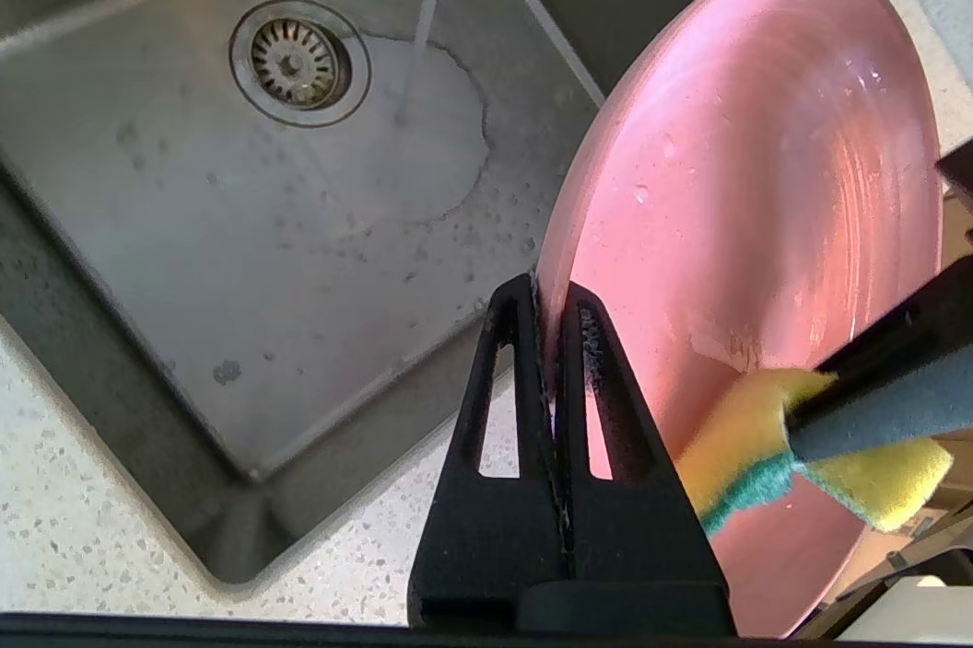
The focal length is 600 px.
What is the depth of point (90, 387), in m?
0.294
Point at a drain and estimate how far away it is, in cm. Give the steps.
Pixel: (299, 60)
Endpoints: (230, 63), (369, 63)
Apparent span = 369 - 230 = 139 px
Real span: about 11.8 cm
Distance = focal length * real span / apparent span = 600 * 11.8 / 139 = 50.9 cm
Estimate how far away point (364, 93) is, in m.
0.538
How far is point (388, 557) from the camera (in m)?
0.284
